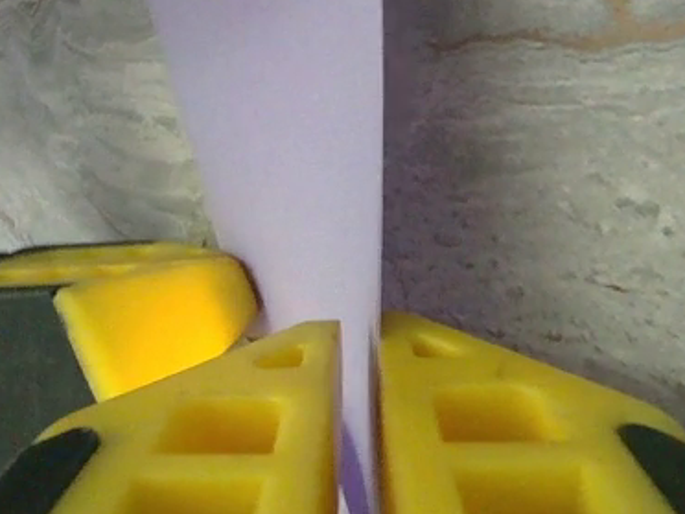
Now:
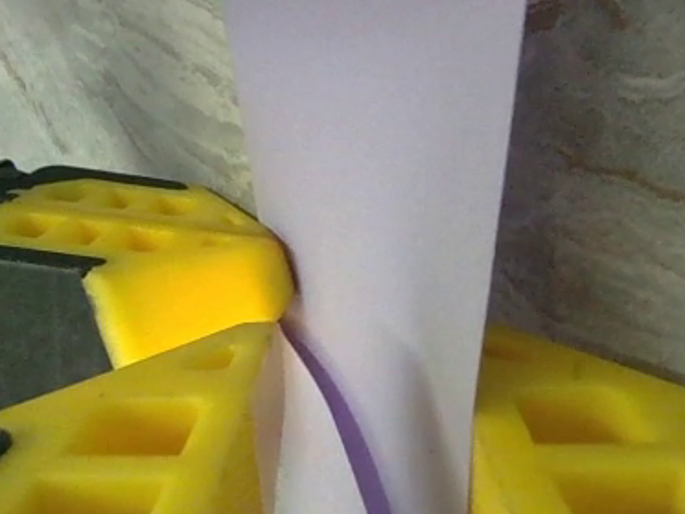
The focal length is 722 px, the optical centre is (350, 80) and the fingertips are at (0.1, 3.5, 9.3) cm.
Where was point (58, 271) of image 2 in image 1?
[29, 297]
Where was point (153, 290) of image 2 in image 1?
[121, 304]
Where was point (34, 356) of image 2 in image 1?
[12, 388]
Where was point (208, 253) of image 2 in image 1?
[170, 269]
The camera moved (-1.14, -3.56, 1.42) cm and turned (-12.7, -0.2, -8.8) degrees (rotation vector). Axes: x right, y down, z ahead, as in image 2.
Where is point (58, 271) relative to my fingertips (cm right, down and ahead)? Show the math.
In image 1: (29, 297)
Lens distortion: small
Corrected for the turn = (29, 297) rotated by (12.7, 0.2, 8.8) degrees = (26, 82)
Disparity in y = 82 - 271 = -189 px
Pixels from centre = 82 - 80 = 2 px
Depth = (focal length * move down - pixels from centre * move ahead) / disparity = (722 * (-3.56) - 2 * 1.42) / (-189) = (-2570.32 - 2.84) / (-189) = -2573.16 / (-189) = 13.6 cm
Right of the camera = (x - centre x) * depth / focal length = (58 - 350) * 13.6 / 722 = -5.5 cm
Down from the camera = (y - centre y) * depth / focal length = (271 - 80) * 13.6 / 722 = 3.6 cm
From the fingertips = (right, down, depth) - fingertips = (-5.5, 3.6, 13.6) - (0.1, 3.5, 9.3) = (-5.6, 0.1, 4.3) cm
If I closed now, would that point be between the fingertips? no
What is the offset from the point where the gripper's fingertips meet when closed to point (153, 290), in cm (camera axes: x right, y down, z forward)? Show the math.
In image 1: (121, 304)
Lens distortion: small
Corrected for the turn = (121, 304) rotated by (12.7, 0.2, 8.8) degrees = (114, 102)
Disparity in y = 102 - 290 = -188 px
Pixels from centre = 102 - 80 = 22 px
Depth = (focal length * move down - pixels from centre * move ahead) / disparity = (722 * (-3.56) - 22 * 1.42) / (-188) = (-2570.32 - 31.24) / (-188) = -2601.56 / (-188) = 13.8 cm
Right of the camera = (x - centre x) * depth / focal length = (153 - 350) * 13.8 / 722 = -3.8 cm
Down from the camera = (y - centre y) * depth / focal length = (290 - 80) * 13.8 / 722 = 4.0 cm
From the fingertips = (right, down, depth) - fingertips = (-3.8, 4.0, 13.8) - (0.1, 3.5, 9.3) = (-3.9, 0.5, 4.5) cm
If I closed now, would that point be between the fingertips? no
